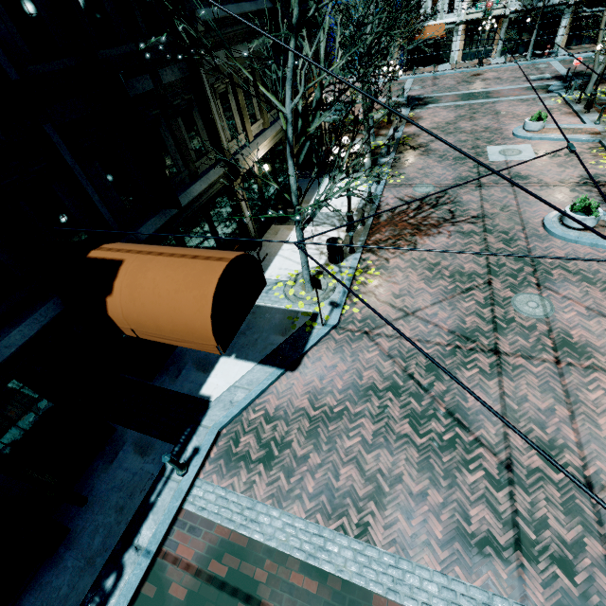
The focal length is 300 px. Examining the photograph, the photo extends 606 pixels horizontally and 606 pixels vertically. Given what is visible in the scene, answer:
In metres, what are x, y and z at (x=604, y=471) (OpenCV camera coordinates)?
(5.80, 3.23, 5.83)

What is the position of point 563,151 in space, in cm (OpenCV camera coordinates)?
(1311, -764, 1523)

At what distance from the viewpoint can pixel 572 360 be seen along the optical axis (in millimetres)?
7488

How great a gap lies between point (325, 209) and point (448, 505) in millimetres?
12245

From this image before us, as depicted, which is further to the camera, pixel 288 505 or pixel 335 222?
pixel 335 222

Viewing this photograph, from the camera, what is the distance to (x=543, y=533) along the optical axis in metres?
5.34

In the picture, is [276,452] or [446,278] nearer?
[276,452]

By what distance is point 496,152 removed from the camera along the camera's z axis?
16250mm

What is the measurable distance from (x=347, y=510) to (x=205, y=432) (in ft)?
12.3

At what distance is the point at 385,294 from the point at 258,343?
4.50m

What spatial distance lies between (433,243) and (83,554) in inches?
518

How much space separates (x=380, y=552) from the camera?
5508mm

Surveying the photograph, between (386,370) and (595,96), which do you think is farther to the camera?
(595,96)

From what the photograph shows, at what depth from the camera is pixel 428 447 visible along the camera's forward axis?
6.62 meters

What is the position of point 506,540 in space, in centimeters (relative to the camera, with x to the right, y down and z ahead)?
(359, 420, 536)

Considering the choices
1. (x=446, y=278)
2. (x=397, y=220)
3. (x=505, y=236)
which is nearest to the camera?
(x=446, y=278)

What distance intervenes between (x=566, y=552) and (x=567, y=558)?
0.25 ft

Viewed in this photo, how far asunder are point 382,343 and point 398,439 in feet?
8.92

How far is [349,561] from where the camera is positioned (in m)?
5.49

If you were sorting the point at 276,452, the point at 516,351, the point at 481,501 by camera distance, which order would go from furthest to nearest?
the point at 516,351, the point at 276,452, the point at 481,501

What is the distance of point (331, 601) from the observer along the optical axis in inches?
203

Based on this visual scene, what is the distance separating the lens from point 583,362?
7410 mm

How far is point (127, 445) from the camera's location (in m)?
7.62
